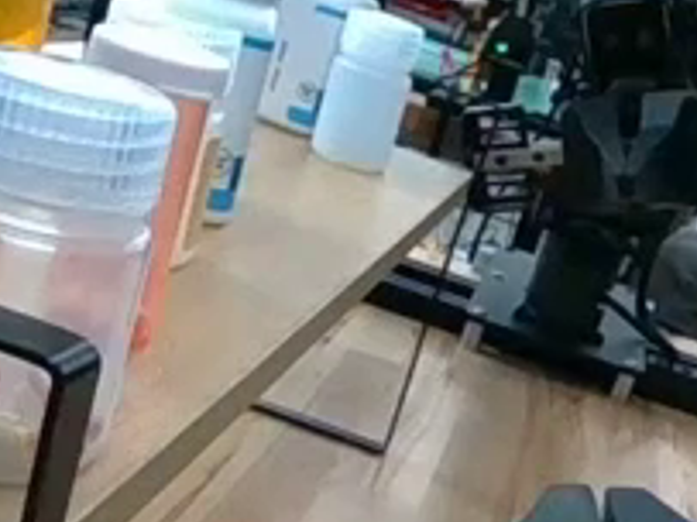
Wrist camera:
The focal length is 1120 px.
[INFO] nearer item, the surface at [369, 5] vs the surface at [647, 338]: The surface at [369, 5].
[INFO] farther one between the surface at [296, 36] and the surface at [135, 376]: The surface at [296, 36].
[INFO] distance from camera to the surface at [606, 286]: 0.748 meters.
